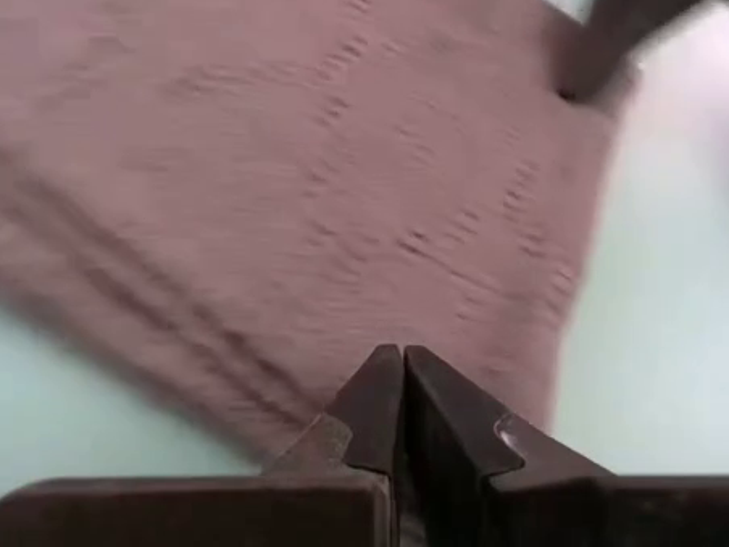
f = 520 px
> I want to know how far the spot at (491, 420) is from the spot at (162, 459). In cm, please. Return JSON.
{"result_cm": 7}
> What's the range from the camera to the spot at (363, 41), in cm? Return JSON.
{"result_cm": 19}
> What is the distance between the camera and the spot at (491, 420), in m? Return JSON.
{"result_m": 0.07}
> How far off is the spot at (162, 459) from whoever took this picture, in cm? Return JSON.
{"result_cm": 10}
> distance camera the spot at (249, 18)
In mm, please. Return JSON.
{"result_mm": 172}
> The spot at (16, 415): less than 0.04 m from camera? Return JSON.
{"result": false}
